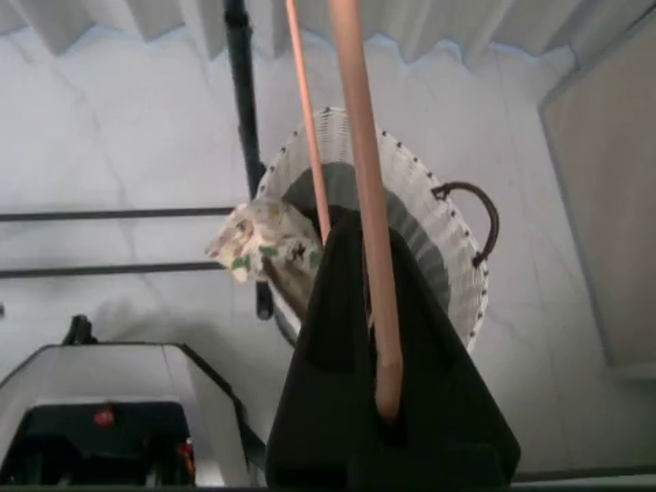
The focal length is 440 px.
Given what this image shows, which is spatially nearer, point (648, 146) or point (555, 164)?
point (648, 146)

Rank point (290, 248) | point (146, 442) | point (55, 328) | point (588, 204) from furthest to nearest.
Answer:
point (588, 204) → point (55, 328) → point (146, 442) → point (290, 248)

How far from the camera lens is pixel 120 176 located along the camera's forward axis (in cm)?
113.4

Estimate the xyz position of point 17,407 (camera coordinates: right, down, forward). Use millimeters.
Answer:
(-492, 257, 688)

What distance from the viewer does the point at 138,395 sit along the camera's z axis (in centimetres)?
73.3

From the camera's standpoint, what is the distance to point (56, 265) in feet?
3.451

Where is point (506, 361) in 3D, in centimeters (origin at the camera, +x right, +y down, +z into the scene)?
(45.1, 29.1, 111.6)

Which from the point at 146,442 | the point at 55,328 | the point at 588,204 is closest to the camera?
the point at 146,442

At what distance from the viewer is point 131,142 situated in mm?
1161

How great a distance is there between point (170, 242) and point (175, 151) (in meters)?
0.255

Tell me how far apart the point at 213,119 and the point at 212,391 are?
74.7cm

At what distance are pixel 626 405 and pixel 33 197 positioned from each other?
62.74 inches

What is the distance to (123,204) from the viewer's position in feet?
3.658

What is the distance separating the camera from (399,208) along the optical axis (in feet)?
2.881

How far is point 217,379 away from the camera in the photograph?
0.815 meters

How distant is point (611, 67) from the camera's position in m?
1.125

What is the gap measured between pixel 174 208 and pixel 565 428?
1.128m

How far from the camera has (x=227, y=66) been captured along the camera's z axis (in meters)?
1.255

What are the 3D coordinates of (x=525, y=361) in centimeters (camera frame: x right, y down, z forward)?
(50.2, 29.3, 112.2)

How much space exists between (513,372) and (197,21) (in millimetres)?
1213

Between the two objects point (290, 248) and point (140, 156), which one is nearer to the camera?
point (290, 248)

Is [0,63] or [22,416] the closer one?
[22,416]

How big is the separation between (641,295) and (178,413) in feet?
3.458
